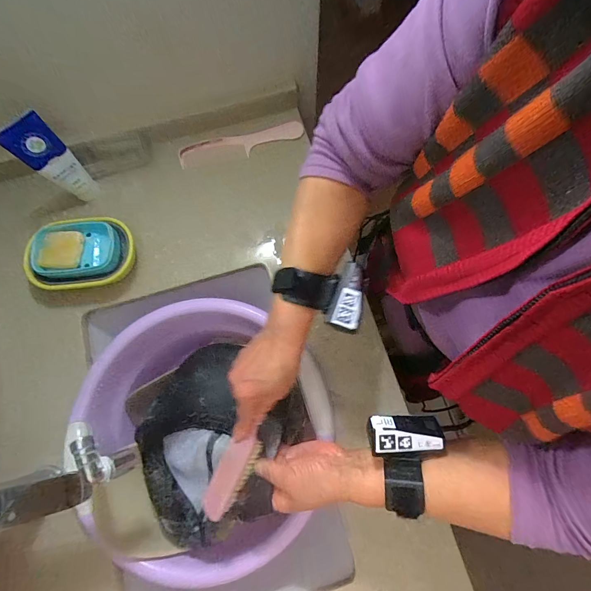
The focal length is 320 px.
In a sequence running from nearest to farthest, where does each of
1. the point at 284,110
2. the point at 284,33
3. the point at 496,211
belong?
the point at 496,211, the point at 284,33, the point at 284,110

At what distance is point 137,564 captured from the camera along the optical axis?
0.398 m

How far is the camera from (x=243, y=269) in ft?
1.688

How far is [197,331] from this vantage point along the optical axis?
0.509 metres

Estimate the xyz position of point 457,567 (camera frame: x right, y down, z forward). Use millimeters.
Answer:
(200, 337, 394)

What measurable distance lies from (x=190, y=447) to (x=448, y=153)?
440 millimetres

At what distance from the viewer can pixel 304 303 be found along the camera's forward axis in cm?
32.0

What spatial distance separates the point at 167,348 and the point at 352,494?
0.337 metres

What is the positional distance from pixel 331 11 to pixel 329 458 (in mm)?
581

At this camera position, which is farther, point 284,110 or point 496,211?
point 284,110

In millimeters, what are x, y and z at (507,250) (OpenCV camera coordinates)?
(139, -29, 210)

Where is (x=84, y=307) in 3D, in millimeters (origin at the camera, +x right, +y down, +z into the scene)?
(-321, 19, 492)

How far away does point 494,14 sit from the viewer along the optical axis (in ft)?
0.544

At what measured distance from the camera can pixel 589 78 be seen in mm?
146

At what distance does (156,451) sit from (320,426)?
21.4cm

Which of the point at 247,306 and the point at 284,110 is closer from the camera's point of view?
the point at 247,306

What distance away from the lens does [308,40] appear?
1.759 feet

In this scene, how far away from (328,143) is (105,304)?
0.411 m

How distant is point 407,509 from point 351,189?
0.999ft

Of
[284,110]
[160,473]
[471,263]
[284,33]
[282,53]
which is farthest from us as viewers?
[284,110]

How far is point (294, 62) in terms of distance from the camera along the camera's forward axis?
571mm

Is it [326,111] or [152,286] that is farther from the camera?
[152,286]

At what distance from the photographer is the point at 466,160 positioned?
0.685ft
